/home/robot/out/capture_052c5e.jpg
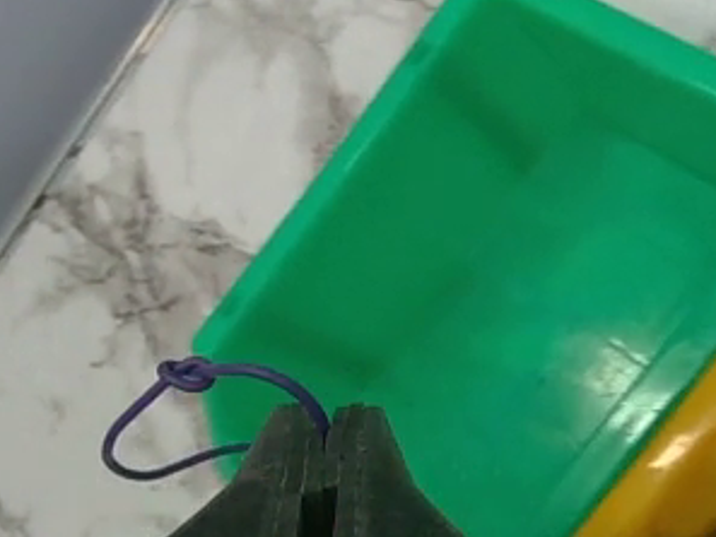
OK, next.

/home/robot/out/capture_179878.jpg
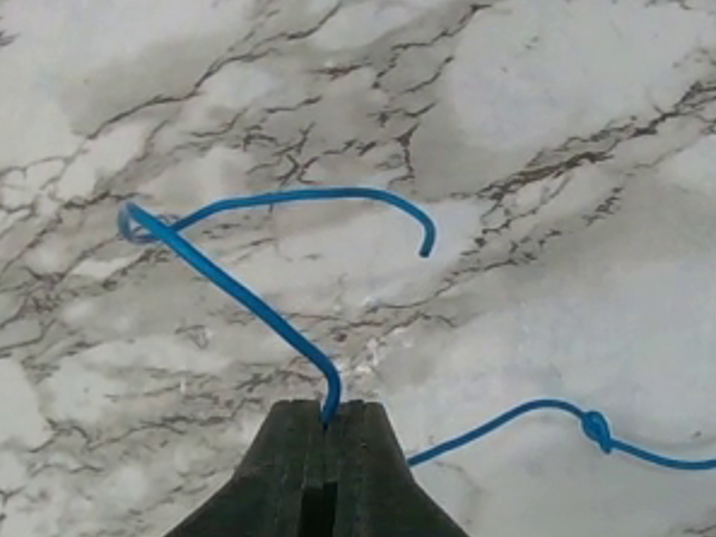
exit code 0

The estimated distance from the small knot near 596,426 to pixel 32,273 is 170 mm.
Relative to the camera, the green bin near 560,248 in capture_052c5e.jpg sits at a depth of 309 mm.
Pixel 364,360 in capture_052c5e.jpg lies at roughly 317 mm from the camera.
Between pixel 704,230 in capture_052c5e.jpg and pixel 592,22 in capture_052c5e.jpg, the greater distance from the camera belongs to pixel 704,230 in capture_052c5e.jpg.
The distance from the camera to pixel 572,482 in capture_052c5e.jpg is 206 mm.
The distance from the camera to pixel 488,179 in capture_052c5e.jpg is 306 mm.
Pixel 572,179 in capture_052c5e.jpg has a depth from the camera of 314 mm.
